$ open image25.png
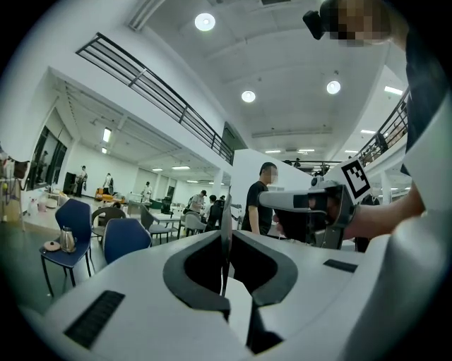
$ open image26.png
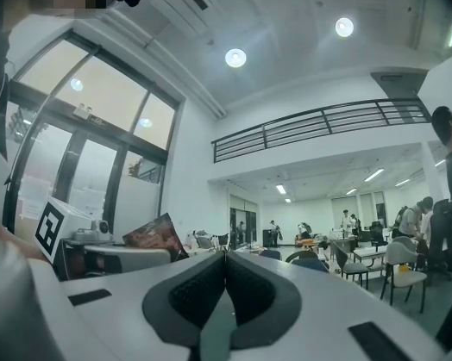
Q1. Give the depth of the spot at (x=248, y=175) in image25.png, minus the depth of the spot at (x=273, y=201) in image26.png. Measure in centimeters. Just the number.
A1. -224

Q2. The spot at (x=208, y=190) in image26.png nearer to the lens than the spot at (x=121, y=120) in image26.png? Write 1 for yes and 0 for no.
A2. 0

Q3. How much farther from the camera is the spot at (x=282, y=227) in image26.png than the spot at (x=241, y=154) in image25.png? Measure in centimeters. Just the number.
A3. 92

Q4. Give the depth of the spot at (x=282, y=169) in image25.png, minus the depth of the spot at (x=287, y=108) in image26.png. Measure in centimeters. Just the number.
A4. 73

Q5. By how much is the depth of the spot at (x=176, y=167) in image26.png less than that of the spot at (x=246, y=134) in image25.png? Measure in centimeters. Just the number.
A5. 385

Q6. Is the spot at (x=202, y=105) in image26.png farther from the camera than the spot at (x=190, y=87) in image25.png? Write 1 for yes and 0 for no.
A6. 1

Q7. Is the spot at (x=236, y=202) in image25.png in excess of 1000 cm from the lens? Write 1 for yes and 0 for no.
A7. 0

